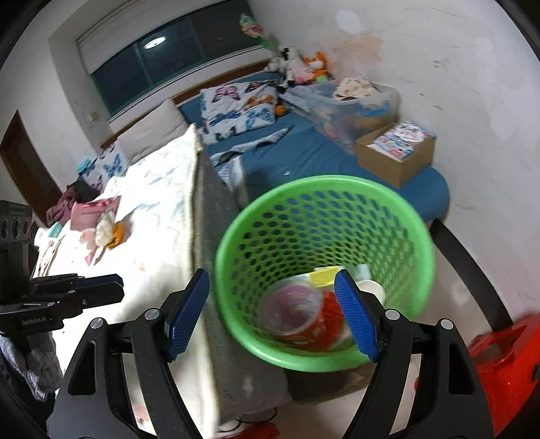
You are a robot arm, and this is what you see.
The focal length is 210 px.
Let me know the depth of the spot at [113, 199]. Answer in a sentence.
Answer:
The spot at [113, 199] lies at roughly 33.1 cm from the camera.
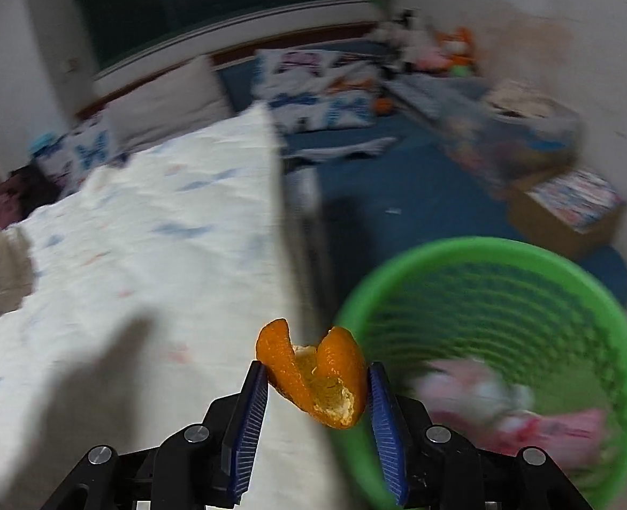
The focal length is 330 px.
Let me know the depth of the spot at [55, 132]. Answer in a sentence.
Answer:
The spot at [55, 132] lies at roughly 147.8 cm from the camera.
